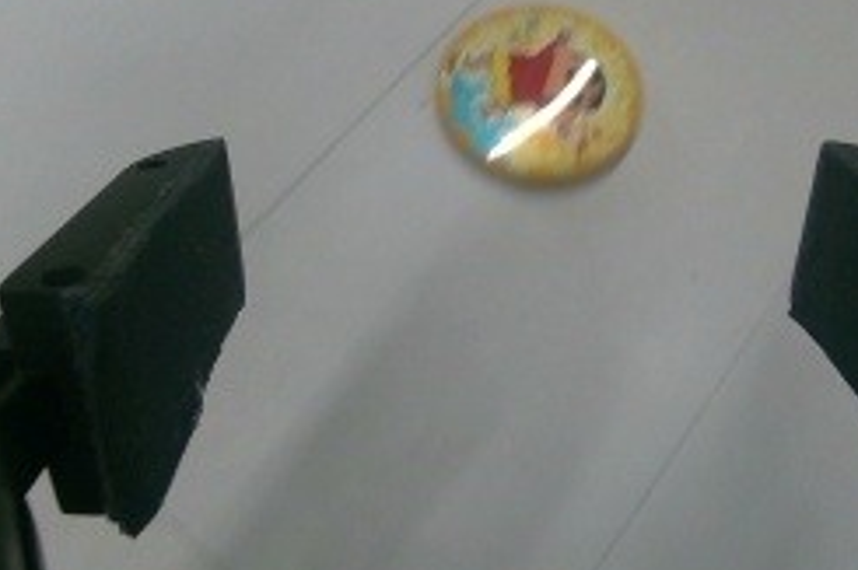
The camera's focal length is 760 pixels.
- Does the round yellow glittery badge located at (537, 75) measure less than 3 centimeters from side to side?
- No
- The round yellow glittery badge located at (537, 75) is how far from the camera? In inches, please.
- 6.4 inches
